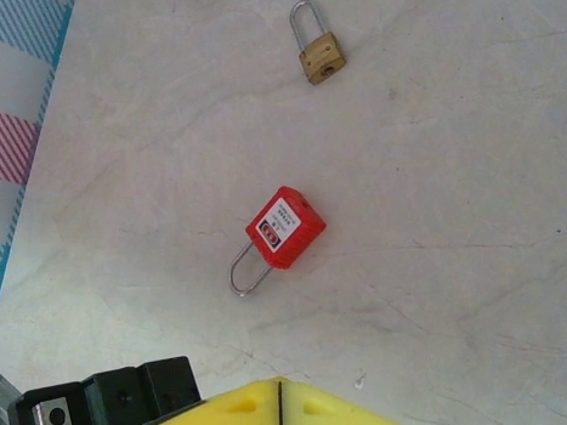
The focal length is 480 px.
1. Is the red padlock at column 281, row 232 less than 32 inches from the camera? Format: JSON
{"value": true}
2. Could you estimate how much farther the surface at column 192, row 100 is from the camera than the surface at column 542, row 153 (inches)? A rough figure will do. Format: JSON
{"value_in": 7}
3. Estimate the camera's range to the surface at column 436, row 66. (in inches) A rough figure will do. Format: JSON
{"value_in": 12}
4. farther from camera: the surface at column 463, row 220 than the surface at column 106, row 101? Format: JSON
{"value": false}
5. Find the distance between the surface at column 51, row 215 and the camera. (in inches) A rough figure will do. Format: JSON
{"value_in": 22}
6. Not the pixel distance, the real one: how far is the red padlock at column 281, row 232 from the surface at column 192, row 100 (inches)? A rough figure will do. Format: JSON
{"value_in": 7}
